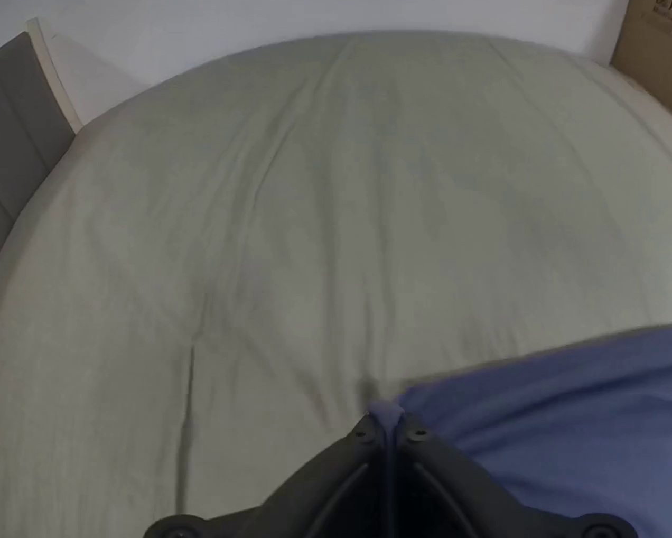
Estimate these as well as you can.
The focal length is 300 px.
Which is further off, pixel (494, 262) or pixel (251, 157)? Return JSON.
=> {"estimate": "pixel (251, 157)"}
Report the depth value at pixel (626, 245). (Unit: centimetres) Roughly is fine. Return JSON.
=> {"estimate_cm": 14}
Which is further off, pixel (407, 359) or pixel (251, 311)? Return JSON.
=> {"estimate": "pixel (251, 311)"}
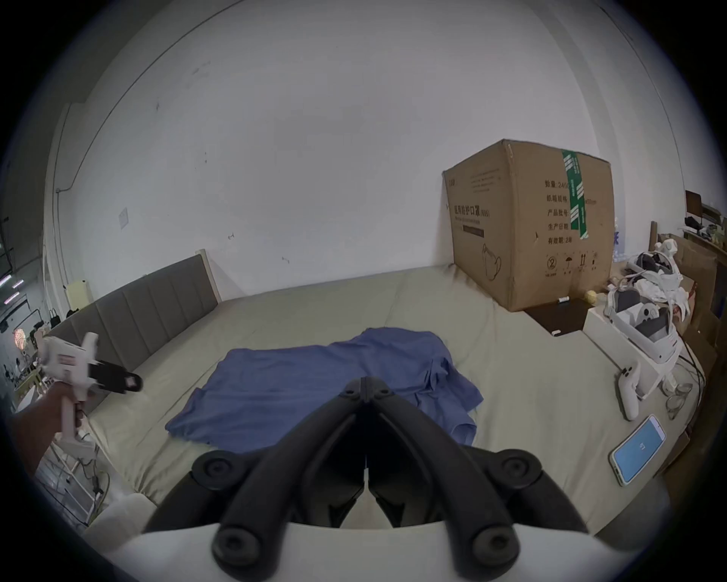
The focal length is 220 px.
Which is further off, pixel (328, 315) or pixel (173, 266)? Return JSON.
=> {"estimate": "pixel (173, 266)"}
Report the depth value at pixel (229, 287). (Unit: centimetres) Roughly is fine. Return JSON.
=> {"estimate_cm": 126}
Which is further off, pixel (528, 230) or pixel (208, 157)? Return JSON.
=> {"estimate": "pixel (208, 157)"}
